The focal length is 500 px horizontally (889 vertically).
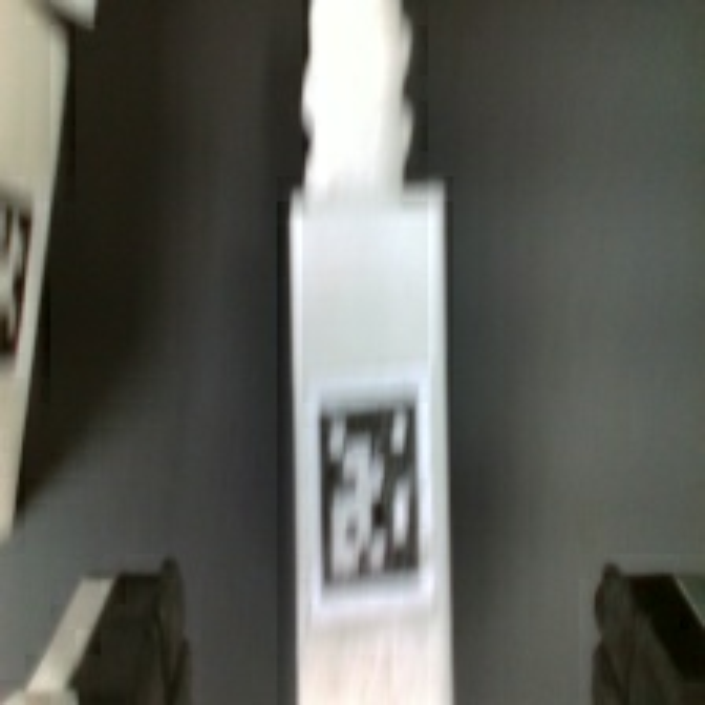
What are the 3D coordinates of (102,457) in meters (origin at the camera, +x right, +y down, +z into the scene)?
(-0.061, 0.015, 0.120)

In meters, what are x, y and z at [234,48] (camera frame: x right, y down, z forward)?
(-0.030, -0.041, 0.121)

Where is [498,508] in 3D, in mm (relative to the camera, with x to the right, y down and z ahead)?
(38, 24, 132)

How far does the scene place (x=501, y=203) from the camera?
0.427ft

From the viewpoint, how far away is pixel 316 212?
0.094 metres

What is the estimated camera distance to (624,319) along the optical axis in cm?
13.5

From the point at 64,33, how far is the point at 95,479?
59 millimetres

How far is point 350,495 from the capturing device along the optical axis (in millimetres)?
95

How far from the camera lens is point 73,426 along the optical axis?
11.9 centimetres

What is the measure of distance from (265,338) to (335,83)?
0.042 meters

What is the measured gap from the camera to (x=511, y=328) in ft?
0.431

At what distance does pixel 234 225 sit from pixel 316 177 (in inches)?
1.28

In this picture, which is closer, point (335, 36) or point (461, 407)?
point (335, 36)

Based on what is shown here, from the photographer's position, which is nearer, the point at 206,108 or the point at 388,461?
the point at 388,461

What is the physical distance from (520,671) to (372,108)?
0.305ft

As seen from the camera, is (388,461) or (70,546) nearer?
(388,461)

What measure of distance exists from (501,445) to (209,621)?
79 mm

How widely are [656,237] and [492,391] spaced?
5.1cm

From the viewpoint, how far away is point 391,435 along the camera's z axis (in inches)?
3.76

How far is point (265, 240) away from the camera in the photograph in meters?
0.123

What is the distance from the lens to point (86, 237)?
118mm
